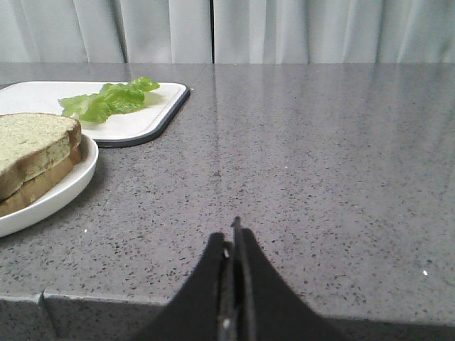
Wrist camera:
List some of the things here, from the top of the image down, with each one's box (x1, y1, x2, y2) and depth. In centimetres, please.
- green lettuce leaf: [58, 77, 160, 123], 47.1 cm
- white plate: [0, 82, 189, 147], 41.9 cm
- sandwich: [0, 113, 82, 217], 28.5 cm
- white plate: [0, 136, 98, 237], 31.9 cm

